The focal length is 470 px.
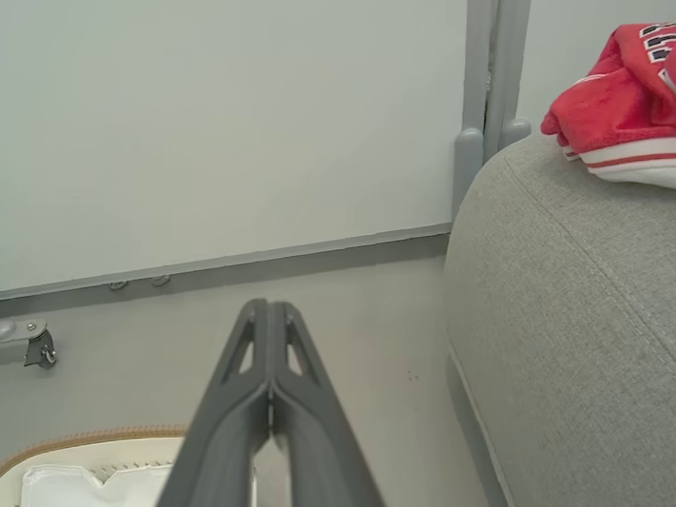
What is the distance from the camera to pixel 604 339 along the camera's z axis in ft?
0.99

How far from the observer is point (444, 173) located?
78.4cm

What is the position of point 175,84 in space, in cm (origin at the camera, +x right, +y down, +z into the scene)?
(-23.2, -24.4, 64.9)

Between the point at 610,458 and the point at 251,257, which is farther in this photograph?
the point at 251,257

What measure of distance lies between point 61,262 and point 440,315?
669 mm

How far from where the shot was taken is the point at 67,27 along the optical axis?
58.5 centimetres

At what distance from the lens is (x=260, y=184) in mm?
754

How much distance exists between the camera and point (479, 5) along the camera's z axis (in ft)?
2.16

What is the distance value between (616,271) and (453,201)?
502mm

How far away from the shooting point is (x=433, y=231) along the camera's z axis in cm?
84.4

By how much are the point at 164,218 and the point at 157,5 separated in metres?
0.32

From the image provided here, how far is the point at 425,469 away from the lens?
561mm

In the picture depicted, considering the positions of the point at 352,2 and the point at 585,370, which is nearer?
the point at 585,370

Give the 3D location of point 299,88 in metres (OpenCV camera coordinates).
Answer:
(-0.056, -0.236, 0.681)

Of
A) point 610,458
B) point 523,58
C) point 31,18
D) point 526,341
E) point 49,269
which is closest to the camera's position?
point 610,458

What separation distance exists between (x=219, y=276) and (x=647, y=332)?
2.423 ft

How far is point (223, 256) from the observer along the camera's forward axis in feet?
2.70

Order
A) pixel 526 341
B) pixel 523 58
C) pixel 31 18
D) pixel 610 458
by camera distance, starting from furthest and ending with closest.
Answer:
pixel 523 58 → pixel 31 18 → pixel 526 341 → pixel 610 458

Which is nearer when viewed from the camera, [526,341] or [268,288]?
[526,341]

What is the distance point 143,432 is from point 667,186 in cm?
48.4

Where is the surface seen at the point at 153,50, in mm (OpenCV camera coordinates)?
(-253, -281, 621)

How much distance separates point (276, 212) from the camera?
786 millimetres

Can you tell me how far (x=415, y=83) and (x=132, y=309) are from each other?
24.69 inches
